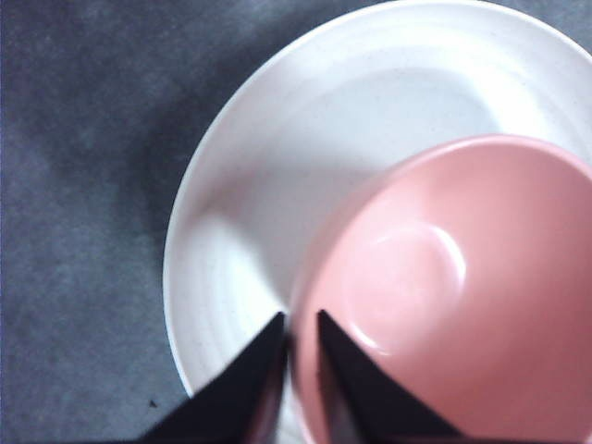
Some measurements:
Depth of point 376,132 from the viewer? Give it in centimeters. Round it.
17cm

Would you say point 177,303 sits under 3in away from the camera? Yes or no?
No

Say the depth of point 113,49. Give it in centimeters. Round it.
16cm

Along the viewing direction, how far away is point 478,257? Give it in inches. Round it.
6in

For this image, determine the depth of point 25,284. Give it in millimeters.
164mm

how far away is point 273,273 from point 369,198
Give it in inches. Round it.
2in

